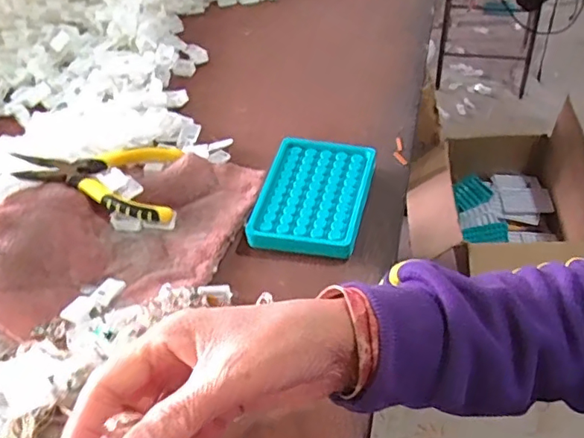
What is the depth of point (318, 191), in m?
0.503
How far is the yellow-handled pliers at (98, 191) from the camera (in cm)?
51.1
